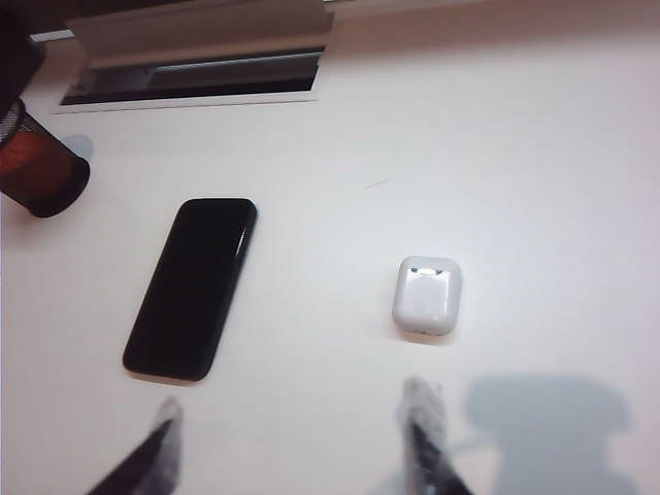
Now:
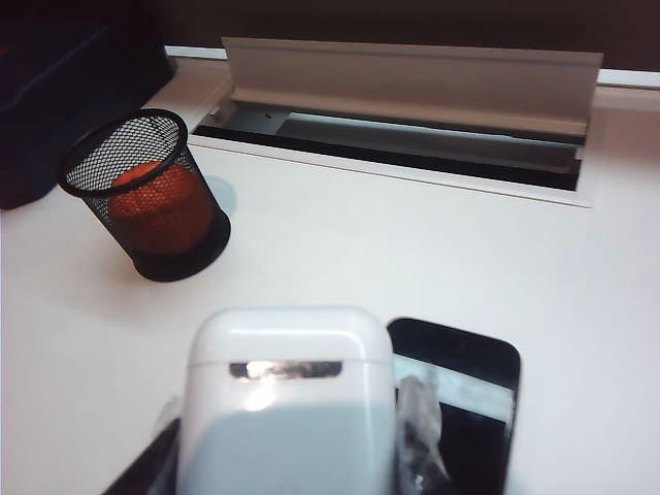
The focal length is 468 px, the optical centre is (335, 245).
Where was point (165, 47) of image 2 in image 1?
[32, 37]
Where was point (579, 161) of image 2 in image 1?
[317, 66]
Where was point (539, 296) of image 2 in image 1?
[277, 167]
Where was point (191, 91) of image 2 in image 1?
[59, 69]
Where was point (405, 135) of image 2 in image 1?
[209, 71]
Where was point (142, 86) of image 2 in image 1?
[19, 74]
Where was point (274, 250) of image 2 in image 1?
[120, 177]
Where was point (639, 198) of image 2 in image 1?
[348, 85]
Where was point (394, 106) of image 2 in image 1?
[203, 49]
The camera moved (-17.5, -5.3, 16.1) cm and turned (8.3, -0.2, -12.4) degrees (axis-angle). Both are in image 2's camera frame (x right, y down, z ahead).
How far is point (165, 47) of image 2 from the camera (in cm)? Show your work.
Same point in image 1: (32, 37)
Lens distortion: small
With the camera's turn undone = (32, 37) rotated by (-8.3, 0.2, 12.4) degrees = (94, 59)
Shift in x = 94 - 165 = -71 px
Pixels from centre = 94 - 335 = -241 px
Depth = (focal length × move right - pixels from centre × move ahead) / shift = (468 × (-17.5) - (-241) × 16.1) / (-71) = (-8190 - (-3880.1)) / (-71) = -4309.9 / (-71) = 60.7 cm
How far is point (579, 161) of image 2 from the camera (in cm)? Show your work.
Same point in image 1: (317, 66)
Lens distortion: small
With the camera's turn undone = (317, 66) rotated by (-8.3, 0.2, 12.4) degrees = (349, 140)
Shift in x = 349 - 579 = -230 px
Pixels from centre = 349 - 335 = 14 px
Depth = (focal length × move right - pixels from centre × move ahead) / shift = (468 × (-17.5) - 14 × 16.1) / (-230) = (-8190 - 225.4) / (-230) = -8415.4 / (-230) = 36.6 cm
